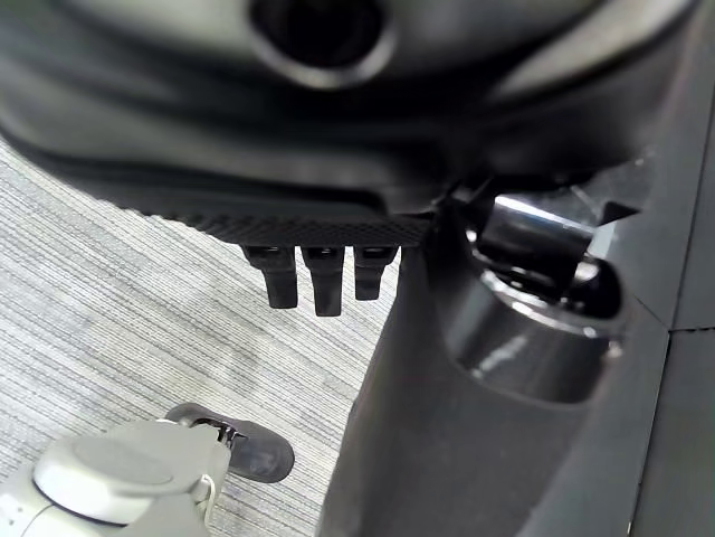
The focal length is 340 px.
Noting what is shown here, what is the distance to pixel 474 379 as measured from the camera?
6.2cm

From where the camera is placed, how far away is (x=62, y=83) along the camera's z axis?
4.6 centimetres

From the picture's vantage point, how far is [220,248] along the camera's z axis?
1.776ft

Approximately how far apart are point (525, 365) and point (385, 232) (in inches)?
1.53

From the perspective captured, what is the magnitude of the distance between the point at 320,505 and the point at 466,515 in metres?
0.60

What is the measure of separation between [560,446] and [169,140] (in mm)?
85

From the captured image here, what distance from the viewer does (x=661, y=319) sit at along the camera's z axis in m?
0.69

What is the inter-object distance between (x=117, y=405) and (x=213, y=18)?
578 millimetres

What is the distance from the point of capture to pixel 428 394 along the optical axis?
0.07 meters

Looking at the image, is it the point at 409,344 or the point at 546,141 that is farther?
the point at 409,344

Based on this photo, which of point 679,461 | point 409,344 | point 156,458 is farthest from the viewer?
point 679,461

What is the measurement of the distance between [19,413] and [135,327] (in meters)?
0.16

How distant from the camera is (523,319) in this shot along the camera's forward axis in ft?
0.18

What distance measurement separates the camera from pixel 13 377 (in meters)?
0.42

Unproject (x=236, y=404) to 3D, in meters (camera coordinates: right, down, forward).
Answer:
(-0.217, 0.188, 0.531)

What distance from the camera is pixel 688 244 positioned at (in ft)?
2.46

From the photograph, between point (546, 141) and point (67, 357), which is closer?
point (546, 141)

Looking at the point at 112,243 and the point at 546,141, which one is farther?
the point at 112,243

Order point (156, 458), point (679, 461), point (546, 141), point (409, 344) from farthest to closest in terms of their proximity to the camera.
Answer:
1. point (679, 461)
2. point (156, 458)
3. point (409, 344)
4. point (546, 141)

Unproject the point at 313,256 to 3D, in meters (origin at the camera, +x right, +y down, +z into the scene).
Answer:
(-0.025, -0.011, 0.138)

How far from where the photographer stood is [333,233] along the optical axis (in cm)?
8.0

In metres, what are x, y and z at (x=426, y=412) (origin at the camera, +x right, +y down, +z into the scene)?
(0.011, 0.027, 0.070)

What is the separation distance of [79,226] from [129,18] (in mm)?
574
